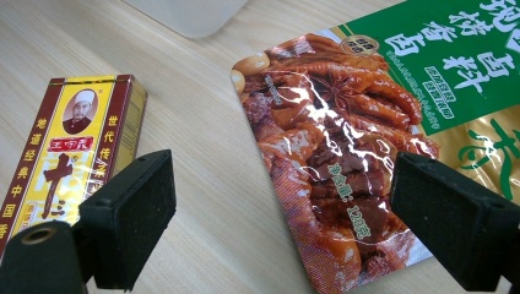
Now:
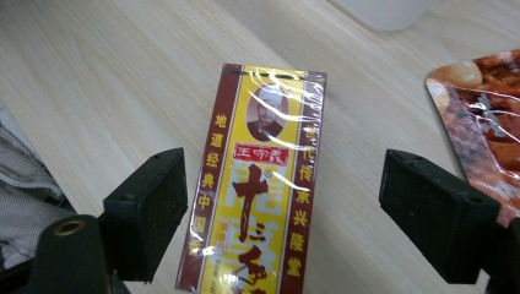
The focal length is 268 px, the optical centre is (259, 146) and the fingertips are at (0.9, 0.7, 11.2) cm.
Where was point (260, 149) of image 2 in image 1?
[70, 141]
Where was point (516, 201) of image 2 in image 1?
[292, 154]
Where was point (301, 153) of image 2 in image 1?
[103, 138]
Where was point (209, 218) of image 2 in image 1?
[18, 204]
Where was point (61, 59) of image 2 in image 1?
out of view
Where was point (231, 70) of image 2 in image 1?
[55, 82]
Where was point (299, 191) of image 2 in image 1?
[98, 168]
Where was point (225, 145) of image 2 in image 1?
[42, 142]
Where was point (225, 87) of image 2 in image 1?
[48, 97]
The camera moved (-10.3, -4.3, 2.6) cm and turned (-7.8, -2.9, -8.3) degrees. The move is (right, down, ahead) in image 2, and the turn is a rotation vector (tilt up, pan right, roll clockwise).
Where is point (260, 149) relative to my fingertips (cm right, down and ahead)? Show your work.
Same point in image 1: (70, 141)
Lens distortion: small
Without the rotation = (70, 141) rotated by (7.8, 2.9, 8.3) degrees = (92, 79)
Disparity in x = 92 - 260 = -168 px
Pixels from centre = 92 - 259 = -167 px
Depth = (focal length * move right - pixels from centre * move ahead) / disparity = (268 * (-10.3) - (-167) * 2.6) / (-168) = (-2760.4 - (-434.2)) / (-168) = -2326.2 / (-168) = 13.8 cm
Right of the camera = (x - centre x) * depth / focal length = (260 - 259) * 13.8 / 268 = 0.1 cm
Down from the camera = (y - centre y) * depth / focal length = (149 - 146) * 13.8 / 268 = 0.2 cm
Offset = (right, down, depth) - fingertips = (0.1, 0.2, 13.8) - (0.9, 0.7, 11.2) = (-0.8, -0.5, 2.6) cm
Between the fingers? no
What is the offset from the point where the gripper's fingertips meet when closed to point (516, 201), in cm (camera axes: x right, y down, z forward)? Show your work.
Same point in image 1: (292, 154)
Lens distortion: small
Without the rotation = (292, 154) rotated by (7.8, 2.9, 8.3) degrees = (307, 123)
Disparity in x = 307 - 516 = -209 px
Pixels from centre = 307 - 259 = 48 px
Depth = (focal length * move right - pixels from centre * move ahead) / disparity = (268 * (-10.3) - 48 * 2.6) / (-209) = (-2760.4 - 124.8) / (-209) = -2885.2 / (-209) = 13.8 cm
Right of the camera: about 13.4 cm
Down from the camera: about 2.9 cm
Offset = (right, down, depth) - fingertips = (13.4, 2.9, 13.8) - (0.9, 0.7, 11.2) = (12.5, 2.2, 2.6) cm
Between the fingers? no
